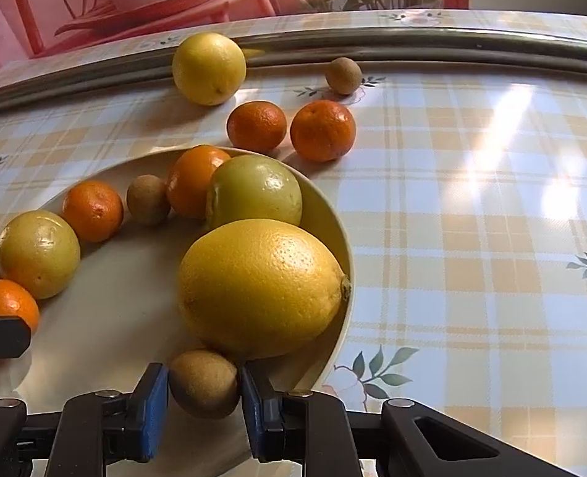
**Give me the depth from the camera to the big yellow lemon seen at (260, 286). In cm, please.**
15.5cm

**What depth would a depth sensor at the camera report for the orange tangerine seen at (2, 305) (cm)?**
17.9cm

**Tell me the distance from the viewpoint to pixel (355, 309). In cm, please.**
20.5cm

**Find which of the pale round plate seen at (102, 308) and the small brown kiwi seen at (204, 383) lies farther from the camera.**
the pale round plate

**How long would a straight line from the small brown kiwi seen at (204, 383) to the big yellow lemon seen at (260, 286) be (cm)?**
4.1cm

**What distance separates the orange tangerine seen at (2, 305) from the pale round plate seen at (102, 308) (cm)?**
5.3cm

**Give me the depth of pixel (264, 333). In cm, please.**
15.7cm

